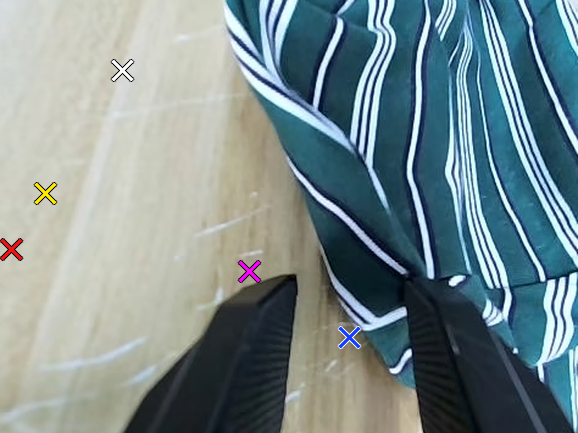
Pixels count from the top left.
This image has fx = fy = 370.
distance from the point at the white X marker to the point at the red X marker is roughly 5.6 cm
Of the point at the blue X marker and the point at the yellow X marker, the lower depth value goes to the point at the yellow X marker.
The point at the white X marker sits 11.2 cm from the camera.
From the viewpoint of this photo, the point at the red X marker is 8.7 cm away.
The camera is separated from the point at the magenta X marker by 10.7 cm.
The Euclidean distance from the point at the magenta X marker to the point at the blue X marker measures 4.0 cm.
